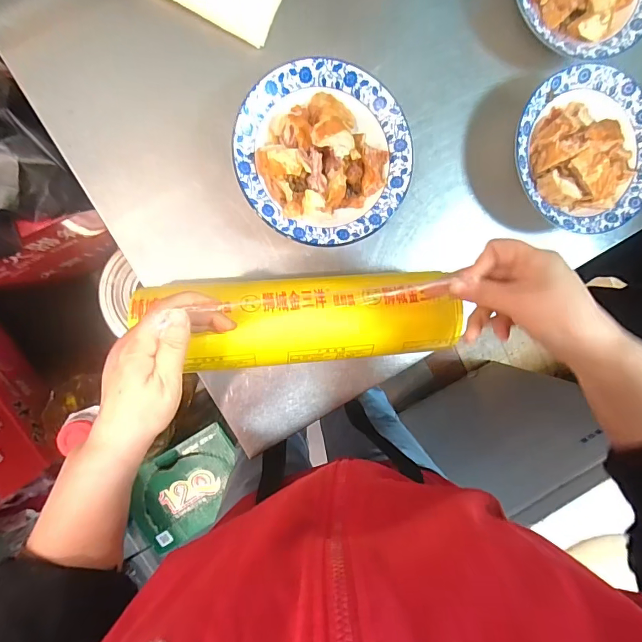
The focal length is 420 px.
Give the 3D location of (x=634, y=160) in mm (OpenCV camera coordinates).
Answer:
(348, -179, 472)

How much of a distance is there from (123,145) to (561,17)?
0.470 metres

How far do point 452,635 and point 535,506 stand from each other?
641 millimetres

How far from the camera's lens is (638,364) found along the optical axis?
0.943 ft

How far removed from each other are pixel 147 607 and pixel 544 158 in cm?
52.7

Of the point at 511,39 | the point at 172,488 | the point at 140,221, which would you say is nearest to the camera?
the point at 140,221

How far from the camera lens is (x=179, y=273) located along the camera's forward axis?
452 mm

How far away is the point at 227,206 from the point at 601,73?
0.420 m

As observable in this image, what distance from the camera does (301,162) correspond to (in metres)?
0.398

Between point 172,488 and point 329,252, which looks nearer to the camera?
point 329,252

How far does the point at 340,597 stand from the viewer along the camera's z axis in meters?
0.183

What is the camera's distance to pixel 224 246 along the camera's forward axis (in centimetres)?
45.9

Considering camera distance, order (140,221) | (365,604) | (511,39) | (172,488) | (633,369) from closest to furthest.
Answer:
(365,604) < (633,369) < (140,221) < (511,39) < (172,488)

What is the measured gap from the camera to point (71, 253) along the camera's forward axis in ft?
2.805

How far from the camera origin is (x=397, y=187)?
0.433 m

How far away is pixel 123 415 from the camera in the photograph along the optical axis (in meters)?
0.295

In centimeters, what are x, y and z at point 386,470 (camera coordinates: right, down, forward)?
(5.3, 12.1, 33.9)

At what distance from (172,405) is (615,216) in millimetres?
496

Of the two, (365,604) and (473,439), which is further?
(473,439)

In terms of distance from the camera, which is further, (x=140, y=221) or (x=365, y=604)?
(x=140, y=221)

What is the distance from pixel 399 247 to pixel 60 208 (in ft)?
1.510

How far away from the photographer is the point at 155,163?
439 millimetres

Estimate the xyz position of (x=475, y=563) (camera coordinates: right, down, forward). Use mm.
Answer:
(73, 115, 198)
